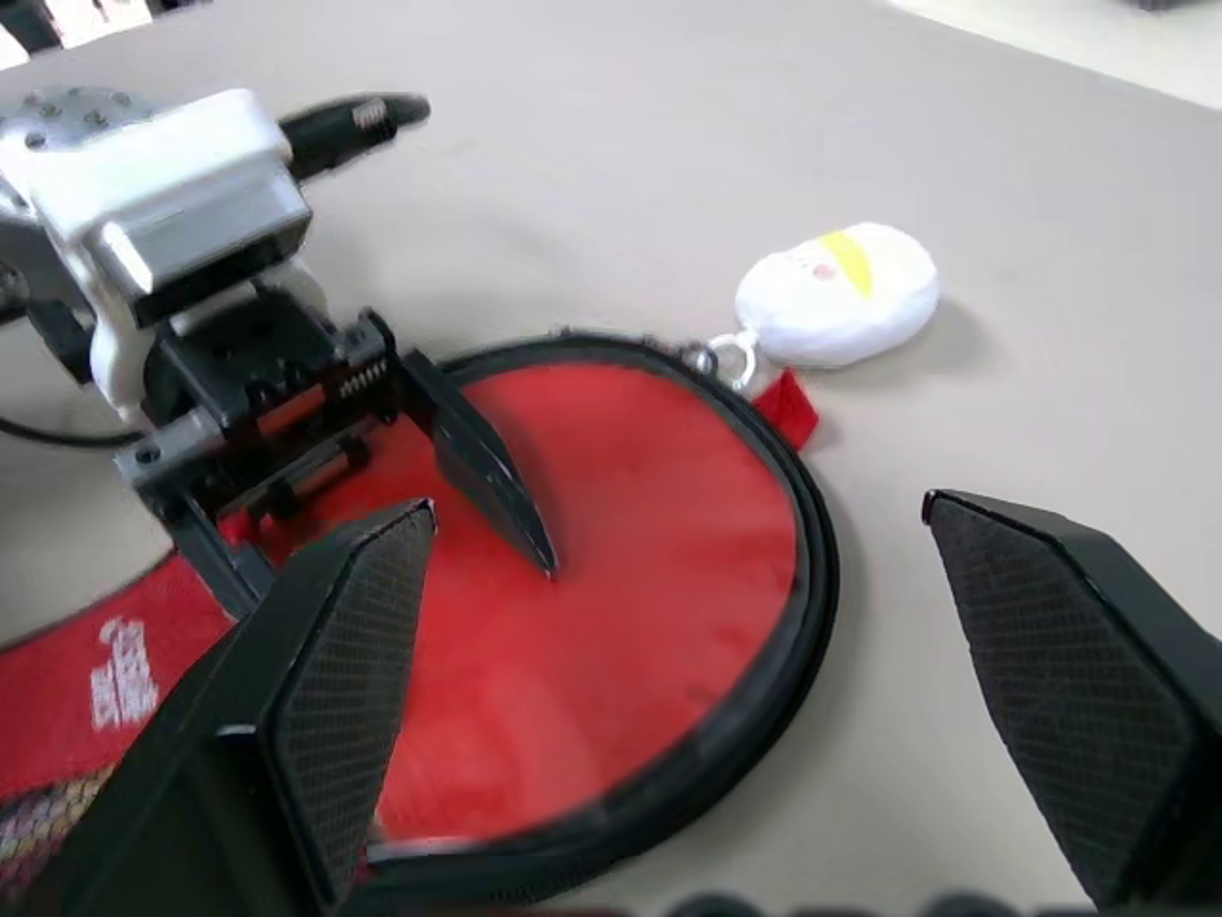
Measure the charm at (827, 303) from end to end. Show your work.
Actual span ~ 6.5 cm
Endpoints: (752, 329), (934, 267)
Apparent span = sqrt((934 - 752)**2 + (329 - 267)**2) = 192 px
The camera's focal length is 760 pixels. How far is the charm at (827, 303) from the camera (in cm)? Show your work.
Depth = focal length * actual span / apparent span = 760 * 6.5 / 192 = 25.7 cm
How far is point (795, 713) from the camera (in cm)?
18.6
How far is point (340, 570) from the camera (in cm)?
7.4
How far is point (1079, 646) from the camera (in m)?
0.072
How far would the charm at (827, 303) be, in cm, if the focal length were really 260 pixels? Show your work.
Depth = focal length * actual span / apparent span = 260 * 6.5 / 192 = 8.8 cm
